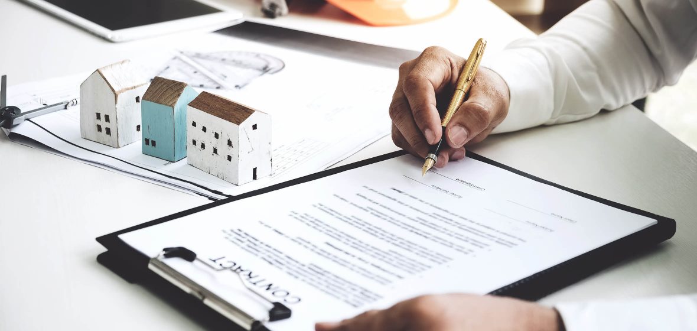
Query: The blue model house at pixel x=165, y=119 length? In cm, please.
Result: 6.8 cm
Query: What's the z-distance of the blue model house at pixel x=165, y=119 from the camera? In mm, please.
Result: 799 mm
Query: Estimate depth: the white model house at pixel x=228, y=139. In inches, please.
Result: 30.1 in
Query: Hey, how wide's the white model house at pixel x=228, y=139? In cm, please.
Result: 6.5 cm
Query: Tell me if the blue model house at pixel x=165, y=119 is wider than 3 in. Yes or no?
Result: no
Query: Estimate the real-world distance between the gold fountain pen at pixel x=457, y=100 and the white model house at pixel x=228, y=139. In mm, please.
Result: 213 mm
